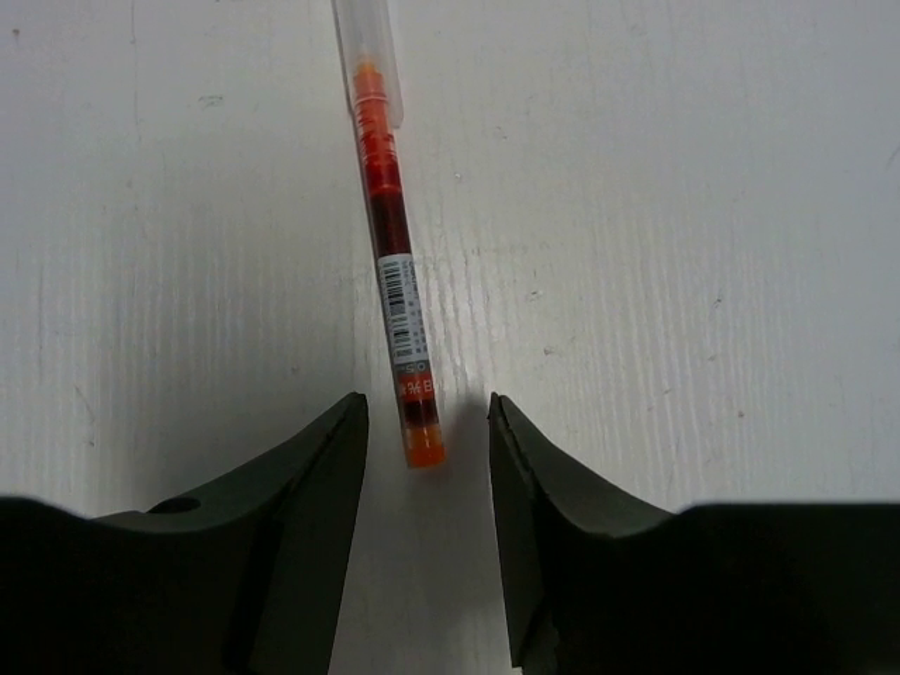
To line up with the pen, the gripper must shift left.
The picture puts the pen at a depth of 16.2 centimeters.
